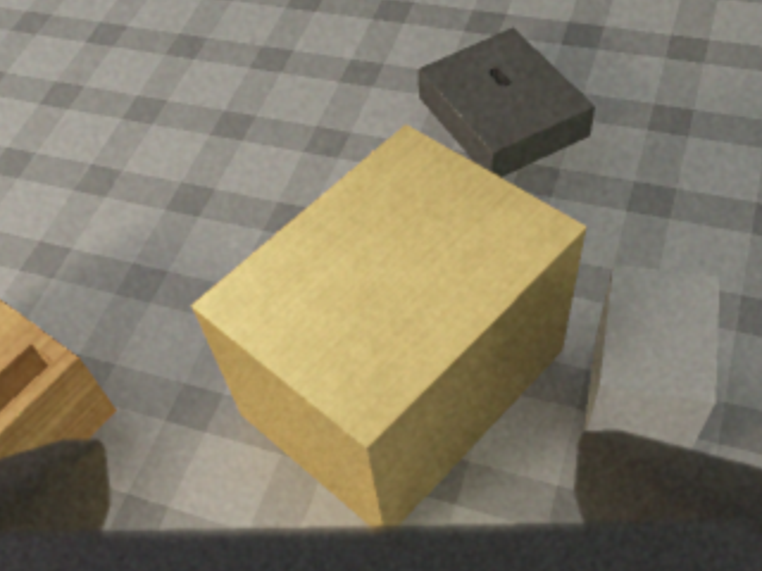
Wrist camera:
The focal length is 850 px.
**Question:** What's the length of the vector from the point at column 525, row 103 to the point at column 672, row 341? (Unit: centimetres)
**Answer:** 15.2 centimeters

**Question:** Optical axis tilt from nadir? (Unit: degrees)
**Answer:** 37 degrees

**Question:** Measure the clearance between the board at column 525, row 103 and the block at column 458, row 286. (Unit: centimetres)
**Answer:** 5.2 centimeters

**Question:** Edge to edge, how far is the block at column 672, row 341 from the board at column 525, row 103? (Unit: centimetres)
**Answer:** 9.1 centimeters

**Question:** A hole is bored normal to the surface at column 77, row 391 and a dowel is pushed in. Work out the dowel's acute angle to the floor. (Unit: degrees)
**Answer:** 0 degrees

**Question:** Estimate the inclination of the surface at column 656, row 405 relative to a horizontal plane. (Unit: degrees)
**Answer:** 89 degrees

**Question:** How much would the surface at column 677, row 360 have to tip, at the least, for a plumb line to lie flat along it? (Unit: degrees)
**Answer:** 90 degrees

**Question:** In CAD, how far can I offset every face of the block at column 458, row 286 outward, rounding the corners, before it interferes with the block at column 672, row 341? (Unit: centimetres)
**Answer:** 1.1 centimeters

